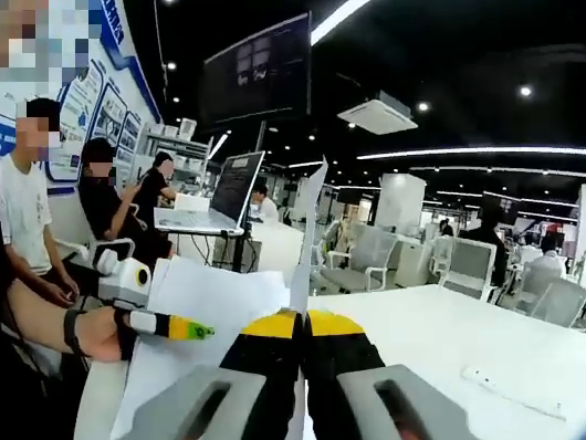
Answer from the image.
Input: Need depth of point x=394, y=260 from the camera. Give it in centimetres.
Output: 349.9 centimetres
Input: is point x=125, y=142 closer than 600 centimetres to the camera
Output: yes
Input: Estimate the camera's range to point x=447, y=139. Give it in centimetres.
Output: 349.5 centimetres
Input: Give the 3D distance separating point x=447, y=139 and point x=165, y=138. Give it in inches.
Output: 218.8 inches
